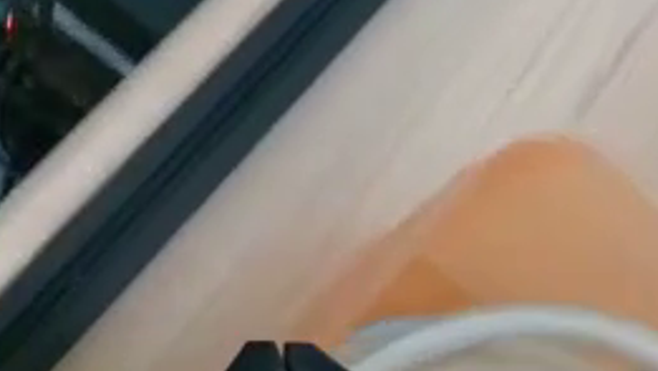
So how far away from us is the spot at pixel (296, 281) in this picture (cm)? 20.3 centimeters
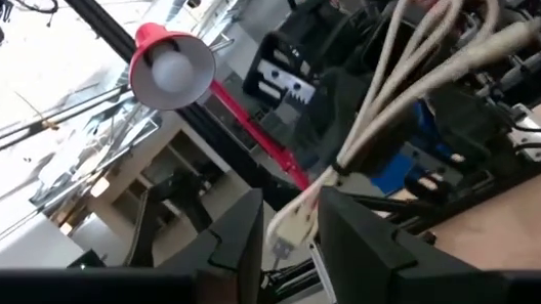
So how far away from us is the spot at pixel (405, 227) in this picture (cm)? 64.8 centimeters
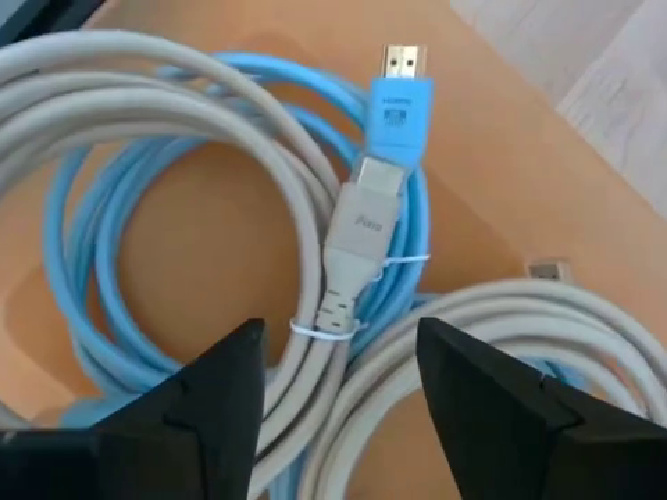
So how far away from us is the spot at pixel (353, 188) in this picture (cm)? 13.3 centimeters
